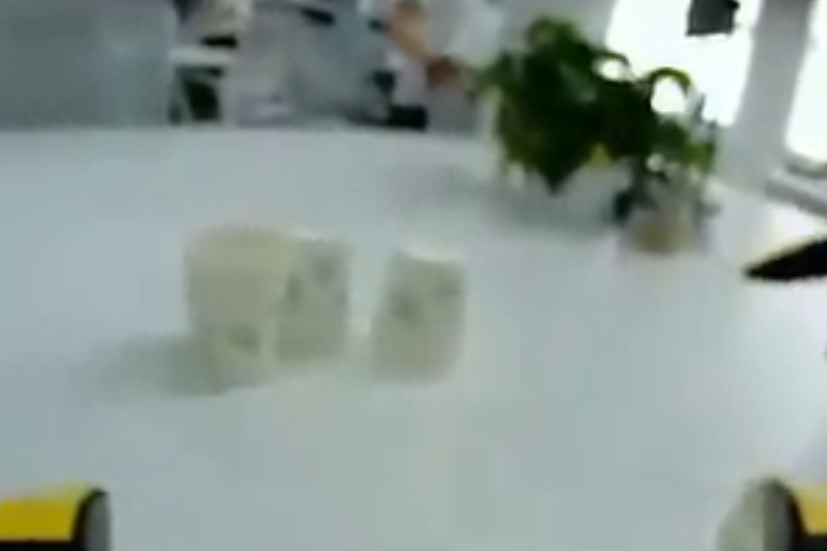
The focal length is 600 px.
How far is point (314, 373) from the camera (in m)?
0.389
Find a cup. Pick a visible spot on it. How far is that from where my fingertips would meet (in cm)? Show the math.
Where the fingertips would meet: at (412, 471), depth: about 12.4 cm
Cup: at (420, 323), depth: about 40.5 cm
Ahead = object depth - fingertip depth = 40.5 - 12.4 = 28.1 cm
Right of the fingertips: about 0.0 cm
Down from the fingertips: about 0.5 cm
Straight-line distance = sqrt(ahead^2 + right^2 + down^2) = sqrt(28.1^2 + 0.0^2 + 0.5^2) = 28.1 cm
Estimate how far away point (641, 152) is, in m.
0.831
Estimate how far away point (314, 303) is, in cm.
40.0
